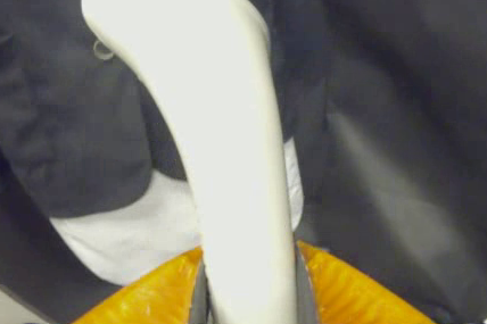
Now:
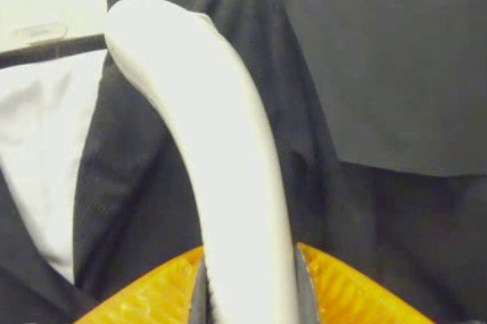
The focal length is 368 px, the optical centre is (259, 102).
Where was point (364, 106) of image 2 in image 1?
out of view
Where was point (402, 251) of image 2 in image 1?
[340, 10]
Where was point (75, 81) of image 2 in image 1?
out of view
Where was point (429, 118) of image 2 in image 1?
out of view
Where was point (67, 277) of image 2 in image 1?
out of view
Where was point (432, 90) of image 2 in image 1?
out of view
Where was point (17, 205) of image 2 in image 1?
out of view
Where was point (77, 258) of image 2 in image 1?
out of view
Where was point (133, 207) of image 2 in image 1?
out of view
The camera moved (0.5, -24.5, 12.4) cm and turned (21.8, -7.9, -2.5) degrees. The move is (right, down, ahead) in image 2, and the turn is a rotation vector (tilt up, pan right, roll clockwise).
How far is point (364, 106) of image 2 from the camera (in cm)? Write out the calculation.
Same point in image 1: out of view, so can't triangulate
Estimated depth: about 56.6 cm
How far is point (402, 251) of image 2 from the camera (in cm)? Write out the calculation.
Same point in image 1: (340, 10)
Lens distortion: too large to triangulate
Estimated depth: about 58.1 cm
